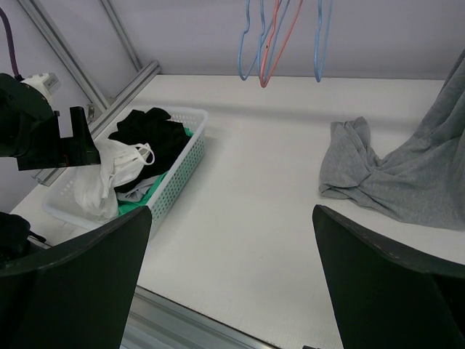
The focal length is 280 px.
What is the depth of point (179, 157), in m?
0.575
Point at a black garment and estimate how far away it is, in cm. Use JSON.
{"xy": [150, 127], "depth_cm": 62.0}
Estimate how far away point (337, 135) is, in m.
0.618
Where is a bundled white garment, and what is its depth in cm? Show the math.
Location: (123, 161)
Endpoints: (84, 210), (128, 145)
Span in pixels = √((128 − 84)² + (210 − 145)²) = 78 px
True span ≈ 15.6 cm
Distance = focal length × true span ÷ span in pixels = 280 × 15.6 ÷ 78 = 56.0 cm
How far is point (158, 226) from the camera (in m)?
0.587
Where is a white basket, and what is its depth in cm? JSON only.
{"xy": [60, 203], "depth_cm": 60.4}
